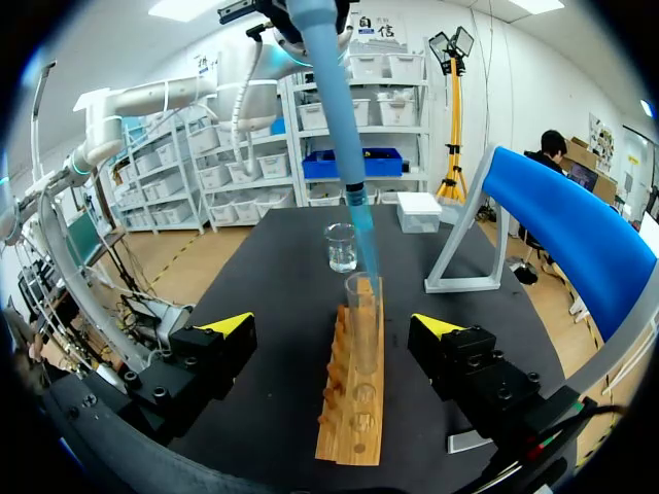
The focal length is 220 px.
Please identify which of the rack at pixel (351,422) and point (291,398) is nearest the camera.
the rack at pixel (351,422)

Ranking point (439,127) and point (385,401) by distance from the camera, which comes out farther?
point (439,127)

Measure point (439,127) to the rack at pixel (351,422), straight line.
2411 millimetres

